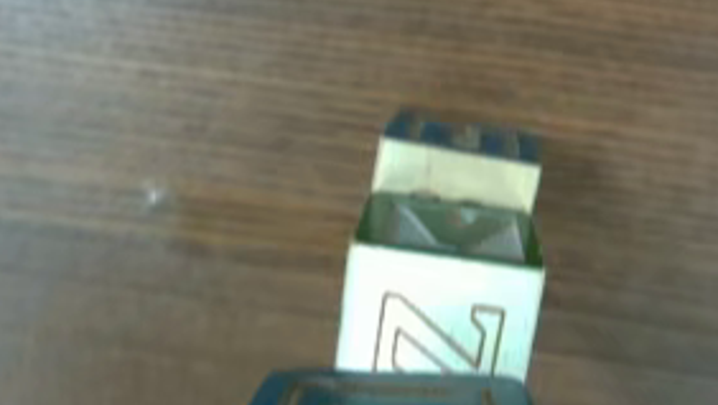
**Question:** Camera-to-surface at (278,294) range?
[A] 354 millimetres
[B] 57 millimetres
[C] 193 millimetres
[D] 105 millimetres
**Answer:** C

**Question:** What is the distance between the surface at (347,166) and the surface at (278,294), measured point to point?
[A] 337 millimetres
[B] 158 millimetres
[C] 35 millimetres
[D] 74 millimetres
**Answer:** C

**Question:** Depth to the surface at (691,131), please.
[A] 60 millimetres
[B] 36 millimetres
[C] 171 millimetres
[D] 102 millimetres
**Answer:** C

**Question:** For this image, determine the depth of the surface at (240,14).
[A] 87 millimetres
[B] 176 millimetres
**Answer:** B

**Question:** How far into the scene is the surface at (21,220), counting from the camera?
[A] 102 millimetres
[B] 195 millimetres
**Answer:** B

